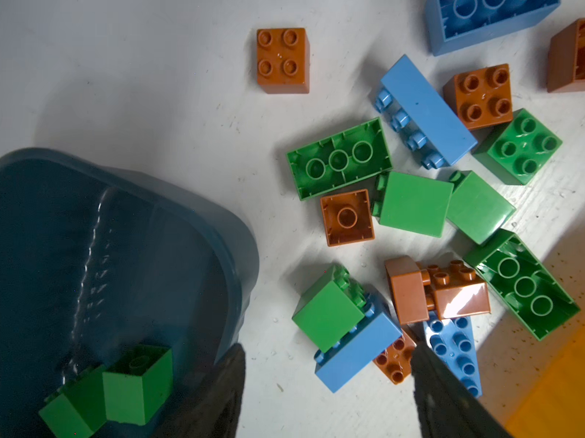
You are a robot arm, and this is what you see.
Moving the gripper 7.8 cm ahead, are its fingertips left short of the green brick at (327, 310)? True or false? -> False.
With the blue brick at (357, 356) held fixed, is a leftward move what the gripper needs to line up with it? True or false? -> False.
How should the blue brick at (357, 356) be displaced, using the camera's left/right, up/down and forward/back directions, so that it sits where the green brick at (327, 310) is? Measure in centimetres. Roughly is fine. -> 2 cm left, 3 cm up, 0 cm back.
